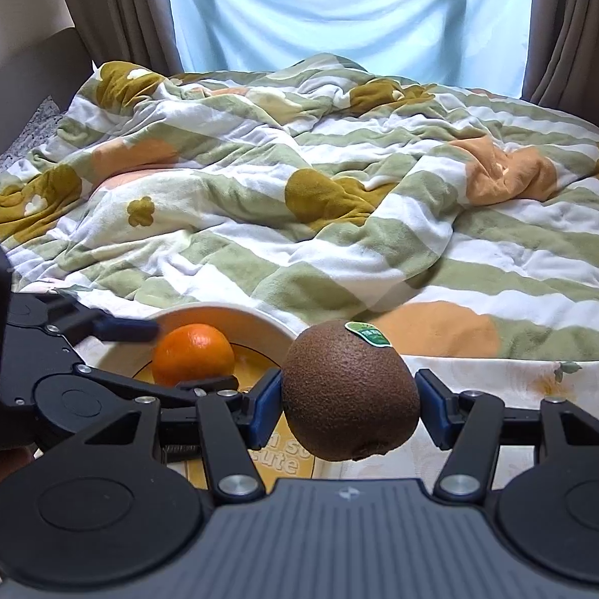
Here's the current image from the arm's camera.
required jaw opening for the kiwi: 43 millimetres
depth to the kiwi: 111 millimetres
